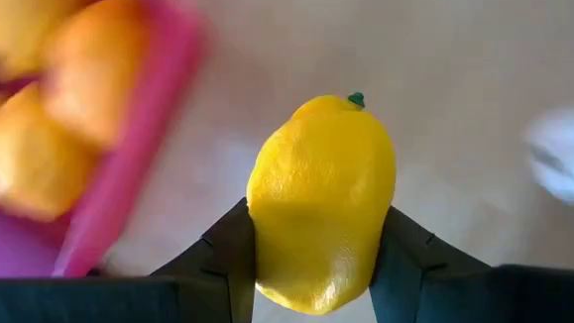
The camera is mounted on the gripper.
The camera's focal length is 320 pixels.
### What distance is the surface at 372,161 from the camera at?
80 millimetres

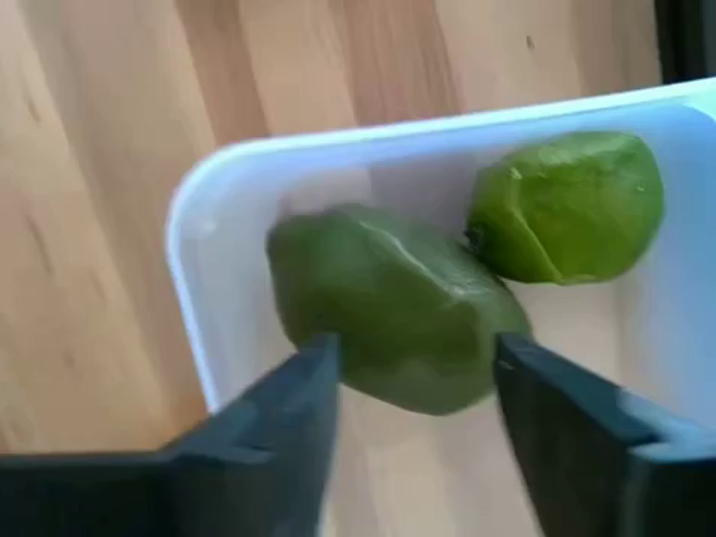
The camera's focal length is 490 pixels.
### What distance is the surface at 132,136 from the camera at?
153 millimetres

